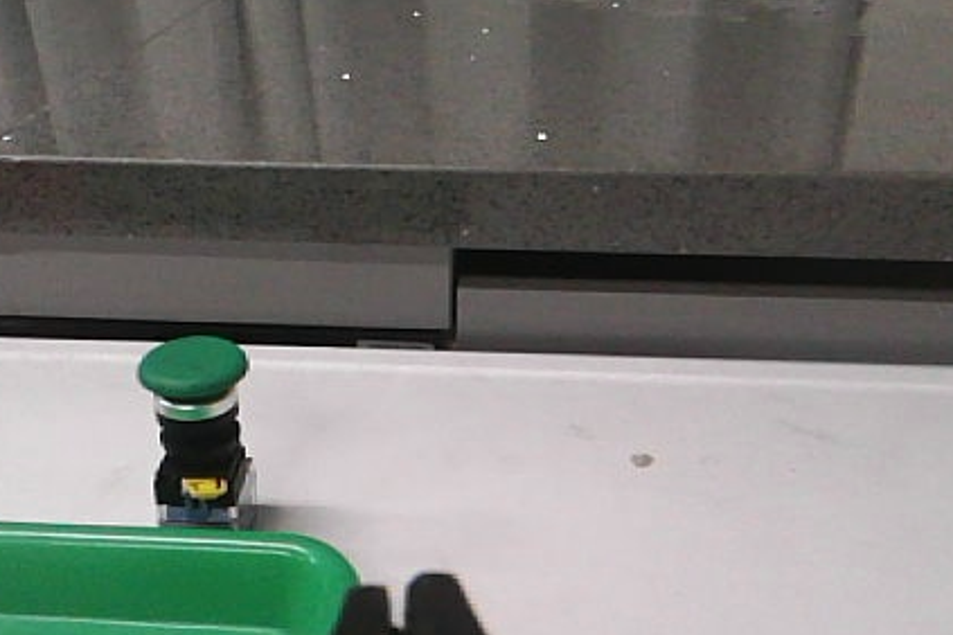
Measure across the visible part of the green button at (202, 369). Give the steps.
Real size ≈ 3.7 cm
Edge pixels: (138, 369), (246, 369)
Apparent size = 246 − 138 = 108 px
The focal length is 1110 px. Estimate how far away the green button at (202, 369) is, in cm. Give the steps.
Distance from the camera = focal length × real size / apparent size = 1110 × 3.7 / 108 = 38.0 cm
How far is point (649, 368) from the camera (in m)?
0.534
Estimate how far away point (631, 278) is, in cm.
54.1
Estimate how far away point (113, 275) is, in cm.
56.3
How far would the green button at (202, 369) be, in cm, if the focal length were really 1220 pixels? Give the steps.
Distance from the camera = focal length × real size / apparent size = 1220 × 3.7 / 108 = 41.8 cm
